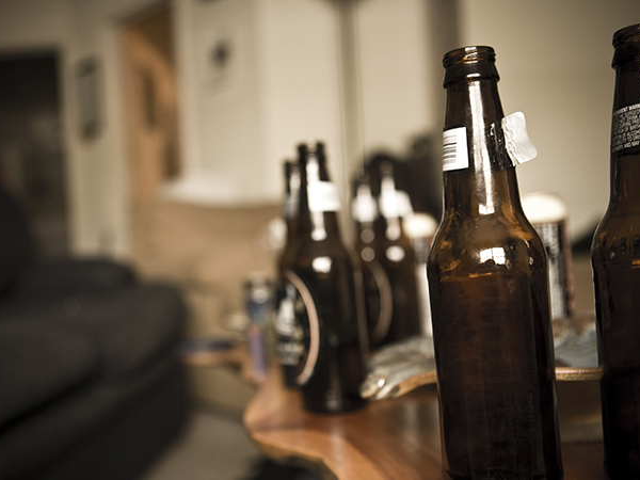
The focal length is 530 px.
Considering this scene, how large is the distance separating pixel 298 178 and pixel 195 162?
2813 millimetres

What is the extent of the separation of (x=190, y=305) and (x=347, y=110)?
1399mm

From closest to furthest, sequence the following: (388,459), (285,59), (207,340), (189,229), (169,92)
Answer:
(388,459) < (207,340) < (189,229) < (285,59) < (169,92)

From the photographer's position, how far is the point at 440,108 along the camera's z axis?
7.73 feet

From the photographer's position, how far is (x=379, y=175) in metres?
0.95

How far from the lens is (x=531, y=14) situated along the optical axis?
43.4 inches

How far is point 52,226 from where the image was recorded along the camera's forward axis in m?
4.40

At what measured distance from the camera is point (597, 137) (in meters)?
1.06

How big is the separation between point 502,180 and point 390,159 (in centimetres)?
212

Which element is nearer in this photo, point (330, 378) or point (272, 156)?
point (330, 378)

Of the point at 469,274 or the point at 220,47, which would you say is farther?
the point at 220,47

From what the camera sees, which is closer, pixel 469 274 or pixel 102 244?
pixel 469 274

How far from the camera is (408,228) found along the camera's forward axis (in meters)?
0.91

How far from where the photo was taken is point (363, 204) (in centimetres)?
91

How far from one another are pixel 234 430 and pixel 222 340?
0.55 meters

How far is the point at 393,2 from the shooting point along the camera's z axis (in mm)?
2618

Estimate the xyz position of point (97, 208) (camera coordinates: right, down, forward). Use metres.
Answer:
(-1.77, -0.25, 4.18)

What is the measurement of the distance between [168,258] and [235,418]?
2.50 ft

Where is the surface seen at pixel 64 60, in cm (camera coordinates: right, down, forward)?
(-206, -145, 422)

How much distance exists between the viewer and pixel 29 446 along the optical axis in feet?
3.38

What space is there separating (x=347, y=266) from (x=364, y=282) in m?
0.21

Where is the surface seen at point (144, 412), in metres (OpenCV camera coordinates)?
(-0.57, 0.56, 1.71)

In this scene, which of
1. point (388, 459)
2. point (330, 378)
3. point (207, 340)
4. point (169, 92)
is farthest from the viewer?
point (169, 92)
